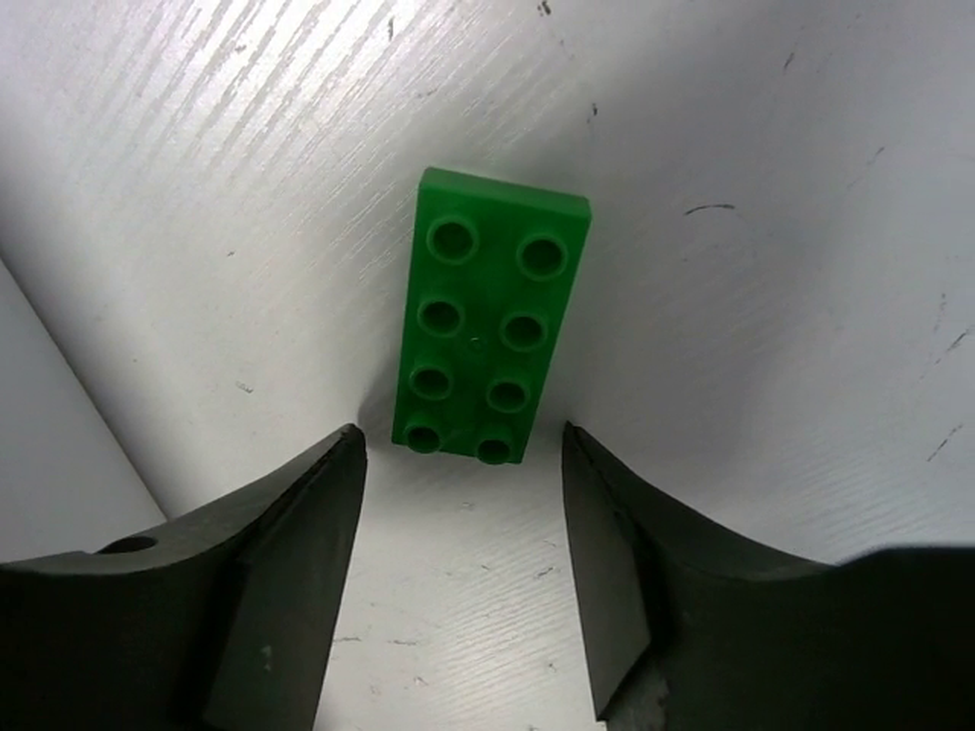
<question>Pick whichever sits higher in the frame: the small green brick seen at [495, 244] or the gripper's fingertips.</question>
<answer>The small green brick seen at [495, 244]</answer>
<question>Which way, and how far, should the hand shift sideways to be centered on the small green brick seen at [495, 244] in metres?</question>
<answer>Right by 0.008 m</answer>
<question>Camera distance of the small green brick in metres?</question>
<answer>0.108 m</answer>
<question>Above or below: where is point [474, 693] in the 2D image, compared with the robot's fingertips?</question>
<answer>Below</answer>
